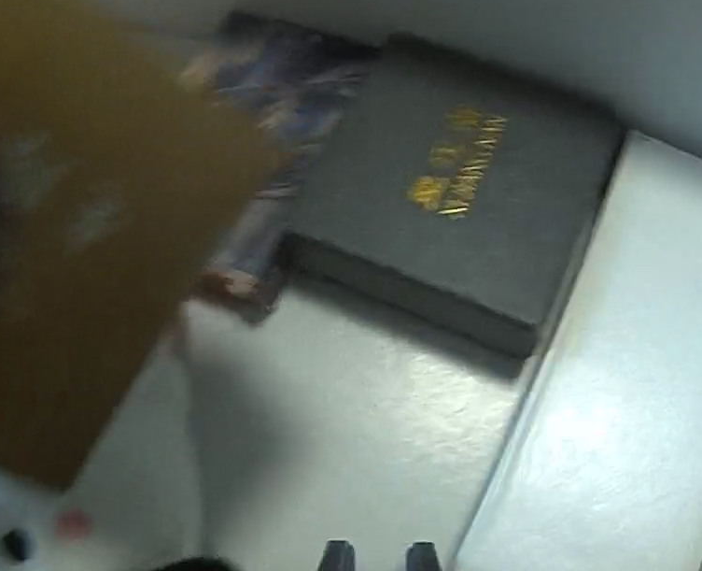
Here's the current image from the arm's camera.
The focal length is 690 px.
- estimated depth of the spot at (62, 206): 2.9 inches
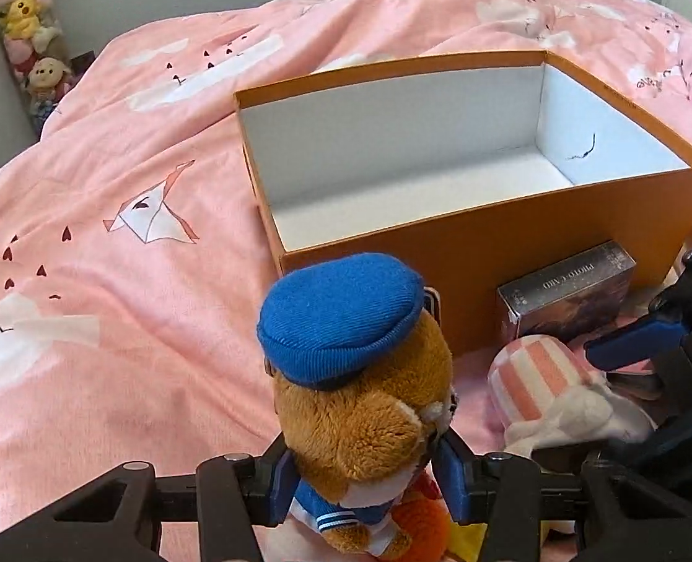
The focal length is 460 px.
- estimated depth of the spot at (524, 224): 8.5 inches
